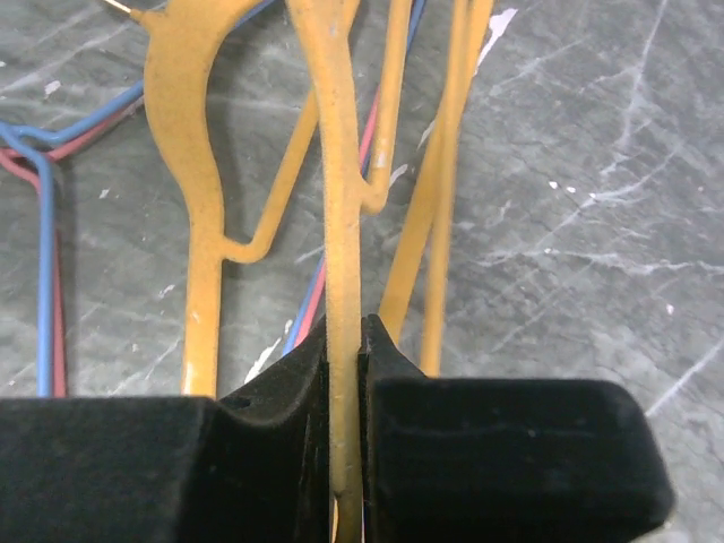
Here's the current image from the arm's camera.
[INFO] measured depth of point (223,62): 0.198 m
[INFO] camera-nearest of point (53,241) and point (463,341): Point (53,241)
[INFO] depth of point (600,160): 0.240 m
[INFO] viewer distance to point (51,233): 0.172 m
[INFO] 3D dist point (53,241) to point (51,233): 0.003 m
